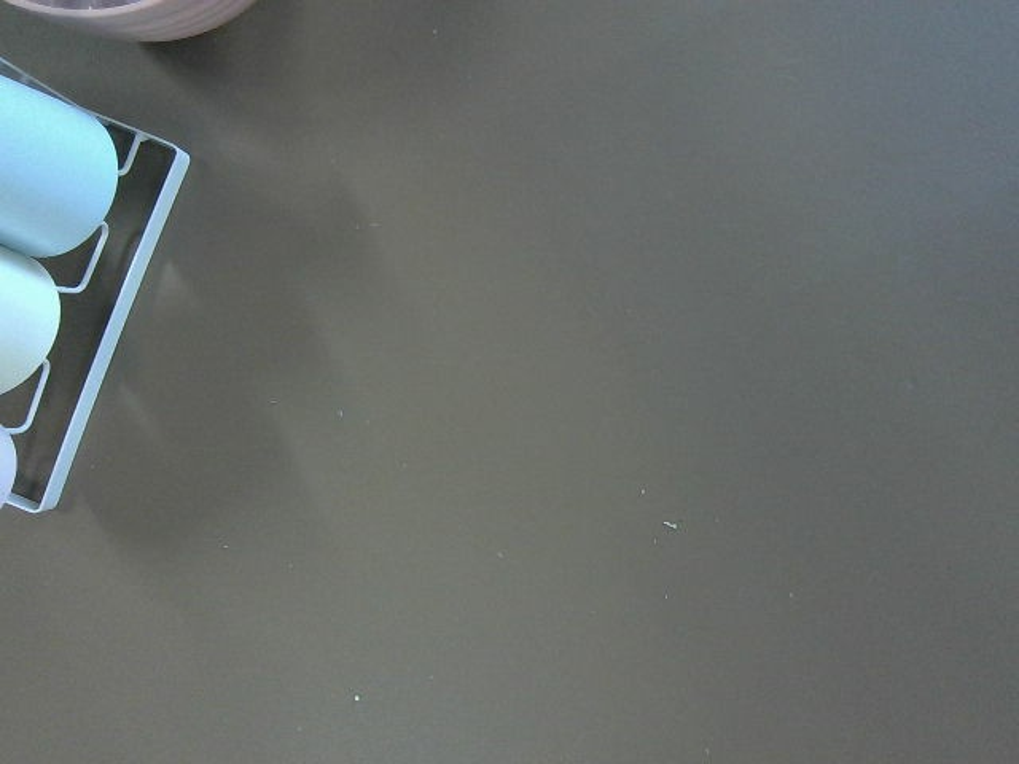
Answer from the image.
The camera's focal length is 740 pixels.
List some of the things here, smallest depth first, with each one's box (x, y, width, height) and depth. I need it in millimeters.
light blue cup: [0, 76, 118, 180]; 323 mm
white metal rack: [0, 57, 189, 456]; 429 mm

